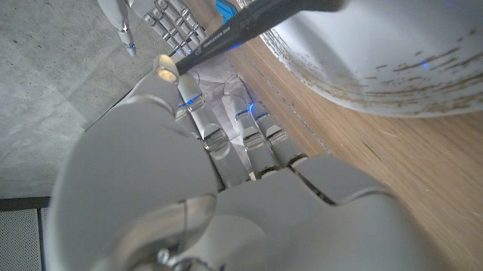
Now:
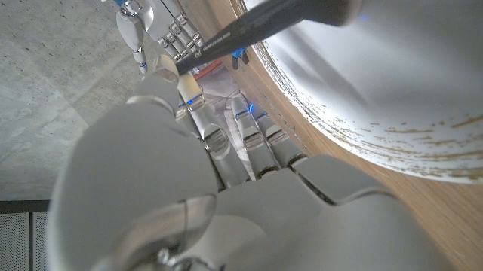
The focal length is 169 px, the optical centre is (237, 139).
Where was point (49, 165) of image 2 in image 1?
[51, 161]
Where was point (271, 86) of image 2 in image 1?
[266, 59]
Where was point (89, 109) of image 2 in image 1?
[85, 103]
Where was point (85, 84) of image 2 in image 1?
[79, 77]
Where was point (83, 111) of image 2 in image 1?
[79, 105]
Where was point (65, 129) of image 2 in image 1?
[63, 125]
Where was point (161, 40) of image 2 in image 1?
[148, 17]
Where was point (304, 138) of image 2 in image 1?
[303, 114]
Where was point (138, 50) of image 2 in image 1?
[123, 29]
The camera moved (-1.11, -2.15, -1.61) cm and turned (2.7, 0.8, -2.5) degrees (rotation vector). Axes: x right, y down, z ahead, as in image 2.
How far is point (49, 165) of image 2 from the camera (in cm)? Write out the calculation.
In image 1: (51, 161)
Lens distortion: small
Corrected for the turn = (51, 161) rotated by (-2.7, -0.8, 2.5) degrees = (44, 161)
Shift in x = 44 - 49 = -5 px, too small to triangulate
Depth ~ 101.8 cm
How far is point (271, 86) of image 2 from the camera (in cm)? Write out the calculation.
In image 1: (266, 59)
Lens distortion: small, but non-square pixels can throw off triangulation
Depth ~ 32.2 cm
